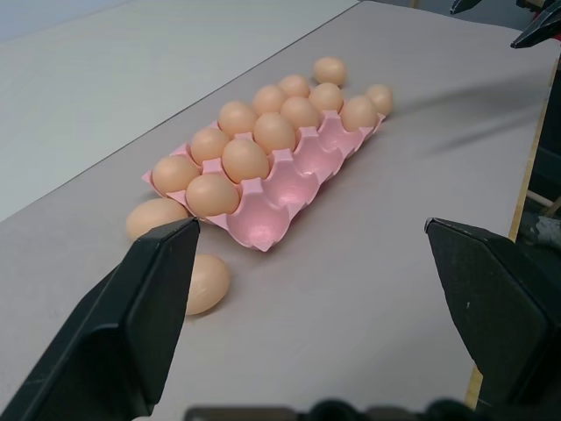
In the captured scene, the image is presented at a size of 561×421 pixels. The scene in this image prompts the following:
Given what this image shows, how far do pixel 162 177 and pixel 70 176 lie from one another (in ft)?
0.400

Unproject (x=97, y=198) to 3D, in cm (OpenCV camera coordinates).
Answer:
(-17.0, -1.2, 31.9)

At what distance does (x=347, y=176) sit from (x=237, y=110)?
12.7 cm

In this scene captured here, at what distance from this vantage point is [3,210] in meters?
0.305

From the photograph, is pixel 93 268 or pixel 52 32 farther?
pixel 52 32

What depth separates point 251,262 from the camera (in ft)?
0.899

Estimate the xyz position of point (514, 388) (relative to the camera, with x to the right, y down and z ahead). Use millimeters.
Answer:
(46, 35, 66)

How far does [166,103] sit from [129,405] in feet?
1.369

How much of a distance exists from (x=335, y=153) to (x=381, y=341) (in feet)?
0.564

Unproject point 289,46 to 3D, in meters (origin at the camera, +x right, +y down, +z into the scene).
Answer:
(0.014, -0.267, 0.553)

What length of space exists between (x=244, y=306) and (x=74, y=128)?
0.997 feet

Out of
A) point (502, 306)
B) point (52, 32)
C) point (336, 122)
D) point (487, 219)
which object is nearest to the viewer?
point (502, 306)

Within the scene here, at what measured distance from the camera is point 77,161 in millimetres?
352

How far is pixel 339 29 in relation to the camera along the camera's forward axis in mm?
609

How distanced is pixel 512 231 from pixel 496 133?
152 mm

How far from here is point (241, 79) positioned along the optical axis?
0.475 m

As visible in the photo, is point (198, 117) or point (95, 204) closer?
point (95, 204)

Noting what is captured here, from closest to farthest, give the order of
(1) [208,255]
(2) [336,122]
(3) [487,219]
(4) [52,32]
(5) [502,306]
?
(5) [502,306] < (1) [208,255] < (3) [487,219] < (2) [336,122] < (4) [52,32]

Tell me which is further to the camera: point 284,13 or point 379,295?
point 284,13

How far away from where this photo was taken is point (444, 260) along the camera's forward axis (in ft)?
0.309

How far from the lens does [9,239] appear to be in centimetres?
28.4

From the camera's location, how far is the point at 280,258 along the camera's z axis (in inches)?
10.93

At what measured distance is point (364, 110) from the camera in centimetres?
35.6
